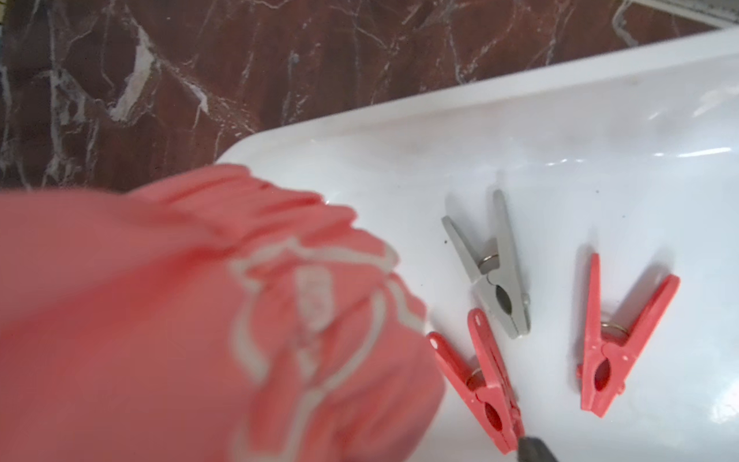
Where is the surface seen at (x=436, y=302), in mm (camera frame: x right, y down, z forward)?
(32, 31, 176)

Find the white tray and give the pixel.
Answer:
(651,95)

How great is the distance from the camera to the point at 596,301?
0.135 metres

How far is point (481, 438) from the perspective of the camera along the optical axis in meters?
0.168

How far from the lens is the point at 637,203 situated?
131mm

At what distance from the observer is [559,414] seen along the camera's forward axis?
150 mm

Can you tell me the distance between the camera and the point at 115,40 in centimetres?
30.4

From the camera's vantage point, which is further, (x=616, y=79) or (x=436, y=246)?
(x=436, y=246)

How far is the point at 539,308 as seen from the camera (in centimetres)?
15.1

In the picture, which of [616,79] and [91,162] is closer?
[616,79]

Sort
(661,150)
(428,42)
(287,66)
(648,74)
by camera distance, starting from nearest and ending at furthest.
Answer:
1. (648,74)
2. (661,150)
3. (428,42)
4. (287,66)

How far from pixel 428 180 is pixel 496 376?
8.3 centimetres

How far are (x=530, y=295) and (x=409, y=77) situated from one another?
0.352 ft

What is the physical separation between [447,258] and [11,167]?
0.426 meters

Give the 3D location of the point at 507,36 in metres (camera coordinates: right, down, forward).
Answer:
(0.058, -0.076, 0.157)

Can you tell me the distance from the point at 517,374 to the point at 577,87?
0.113 meters

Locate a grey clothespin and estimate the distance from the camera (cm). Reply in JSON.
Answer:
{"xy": [496, 269], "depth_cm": 15.6}

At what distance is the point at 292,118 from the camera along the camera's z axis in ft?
0.734

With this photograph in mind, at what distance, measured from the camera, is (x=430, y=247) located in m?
0.176
